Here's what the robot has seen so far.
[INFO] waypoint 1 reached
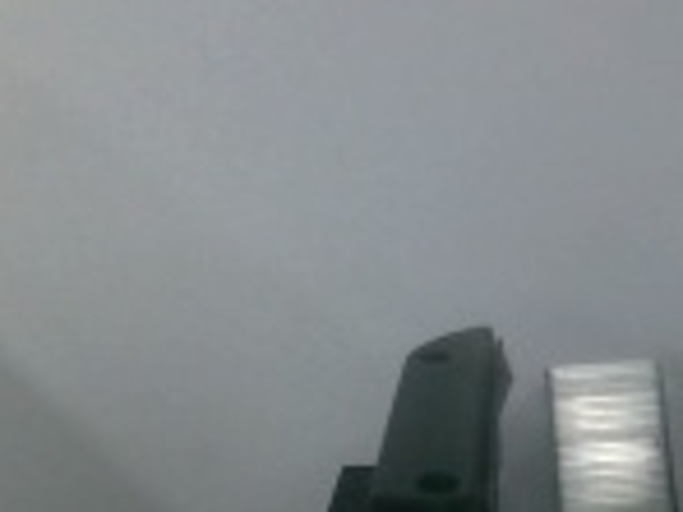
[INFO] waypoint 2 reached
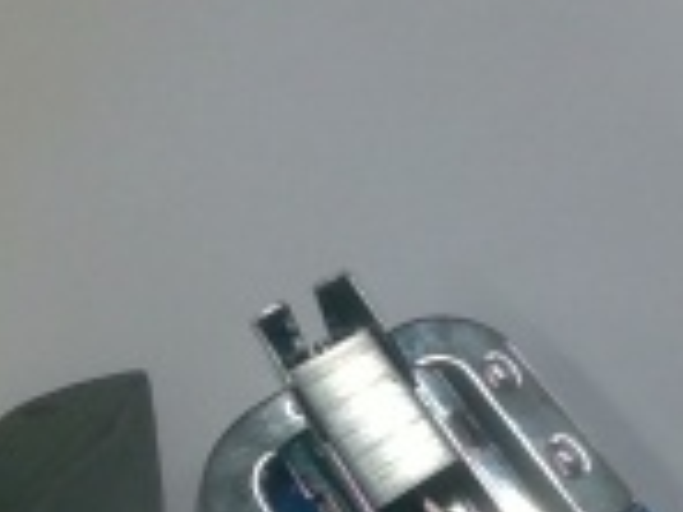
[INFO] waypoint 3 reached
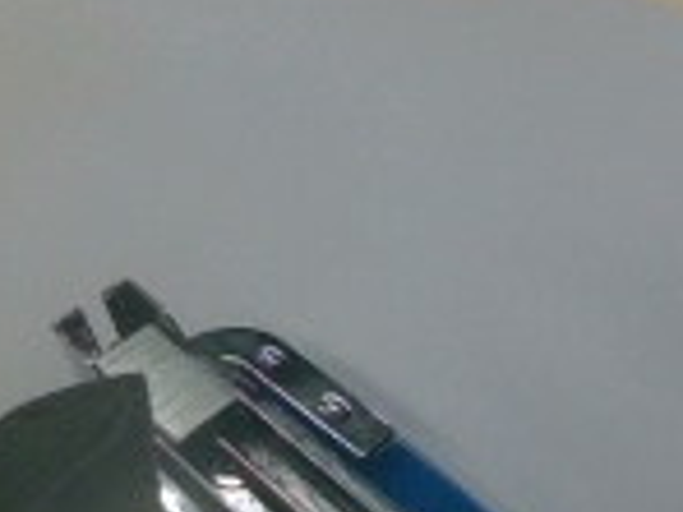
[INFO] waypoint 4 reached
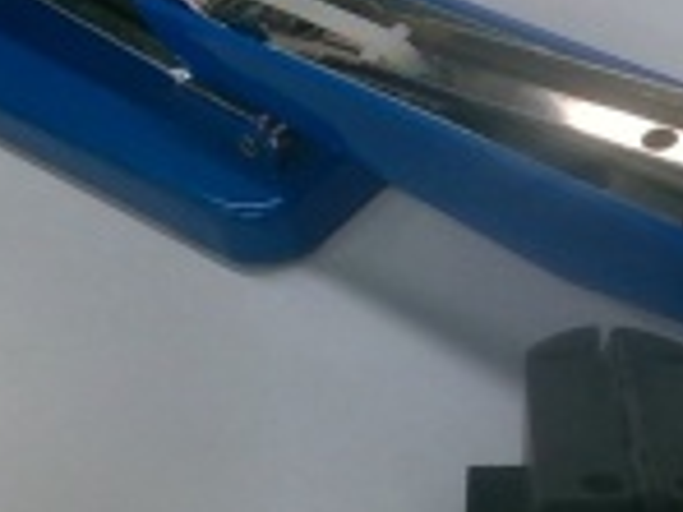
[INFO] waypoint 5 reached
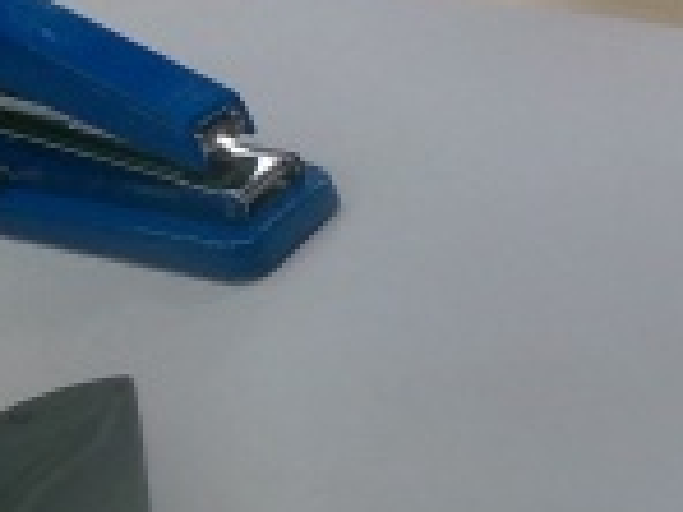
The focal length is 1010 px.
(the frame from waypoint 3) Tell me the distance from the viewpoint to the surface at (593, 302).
Around 0.209 m.
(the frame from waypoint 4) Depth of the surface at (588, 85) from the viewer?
0.123 m.
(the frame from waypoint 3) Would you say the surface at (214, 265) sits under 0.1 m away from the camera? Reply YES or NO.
NO
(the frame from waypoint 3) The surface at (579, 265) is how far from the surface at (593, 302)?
That's roughly 0.011 m.
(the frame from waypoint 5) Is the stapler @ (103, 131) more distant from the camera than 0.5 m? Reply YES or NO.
NO
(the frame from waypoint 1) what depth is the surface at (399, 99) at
Maybe 0.128 m.
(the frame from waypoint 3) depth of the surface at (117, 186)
Depth: 0.262 m.
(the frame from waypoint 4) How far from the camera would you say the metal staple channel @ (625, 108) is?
Its depth is about 0.117 m.
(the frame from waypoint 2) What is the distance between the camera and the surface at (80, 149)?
Its depth is about 0.222 m.
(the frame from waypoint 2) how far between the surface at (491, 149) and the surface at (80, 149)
0.085 m or so.
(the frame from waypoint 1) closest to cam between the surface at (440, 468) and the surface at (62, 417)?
The surface at (440, 468), it seems.
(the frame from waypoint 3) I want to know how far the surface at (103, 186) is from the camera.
0.263 m from the camera.
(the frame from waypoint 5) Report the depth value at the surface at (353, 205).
About 0.297 m.
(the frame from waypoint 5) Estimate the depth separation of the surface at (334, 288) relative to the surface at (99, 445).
Something like 0.178 m.
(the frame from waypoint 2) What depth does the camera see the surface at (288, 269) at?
The camera is 0.192 m from the surface at (288, 269).
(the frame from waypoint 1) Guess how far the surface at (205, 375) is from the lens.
It's about 0.121 m away.
